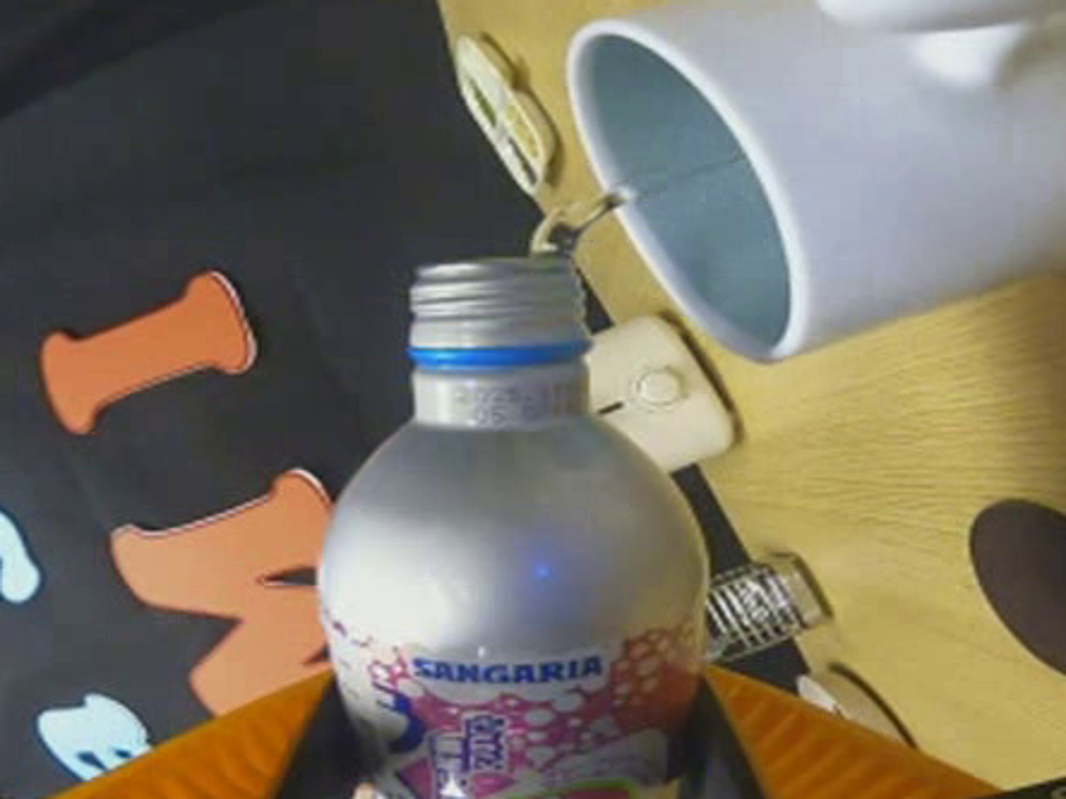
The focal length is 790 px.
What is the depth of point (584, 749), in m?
0.098
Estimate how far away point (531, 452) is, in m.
0.102
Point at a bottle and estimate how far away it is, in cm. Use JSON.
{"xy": [512, 574], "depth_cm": 9.4}
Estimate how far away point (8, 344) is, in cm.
87.5
